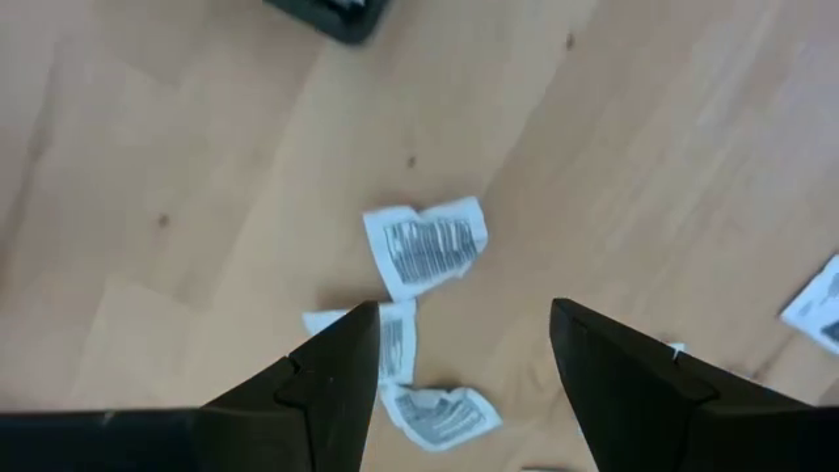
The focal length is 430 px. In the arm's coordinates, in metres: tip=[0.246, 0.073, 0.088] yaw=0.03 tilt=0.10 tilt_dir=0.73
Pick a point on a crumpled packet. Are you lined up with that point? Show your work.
Crumpled packet: pixel (425, 247)
Spot straight below the gripper: (430, 227)
Gap right in the picture ≈ -0.002 m
Gap up in the picture ≈ -0.010 m
Picture right, in the arm's axes = (cos(yaw), sin(yaw)) = (cos(0.03), sin(0.03)) = (1.000, 0.030)
Picture up, in the arm's axes = (-sin(yaw), cos(yaw)) = (-0.030, 1.000)
Move = gap right × picture right + gap up × picture up = -0.002 × (1.000, 0.030) + (-0.010) × (-0.030, 1.000) = (-0.002, -0.010) m
Target = tip + move = (0.246, 0.073) + (-0.002, -0.010) = (0.244, 0.063) m
Length of the move = √((-0.002)² + (-0.010)²) = 0.010 m
Lined up (within 0.02 m)? 0.010 < 0.02, so yes
